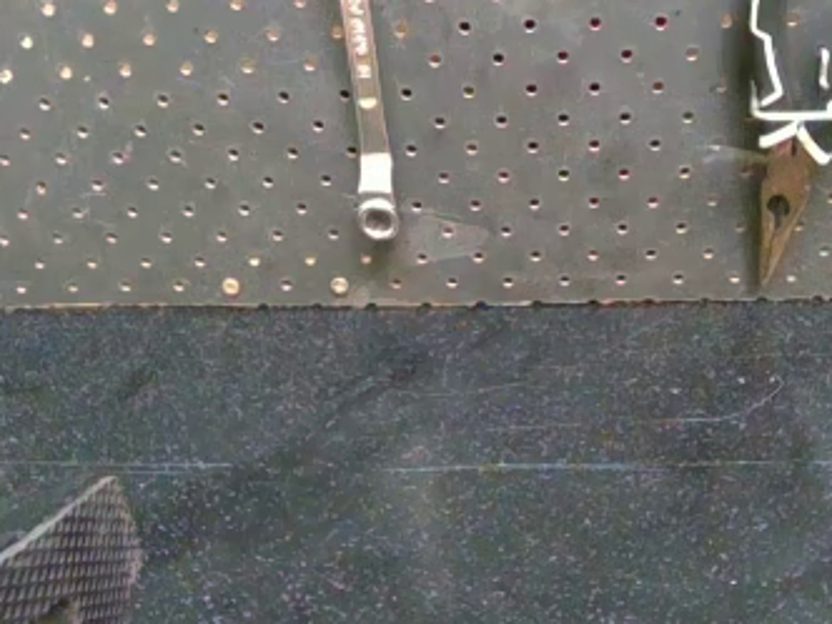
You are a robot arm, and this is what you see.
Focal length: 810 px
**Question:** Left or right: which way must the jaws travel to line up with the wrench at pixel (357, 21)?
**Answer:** Left

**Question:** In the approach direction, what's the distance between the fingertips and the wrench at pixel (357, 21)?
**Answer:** 0.239m

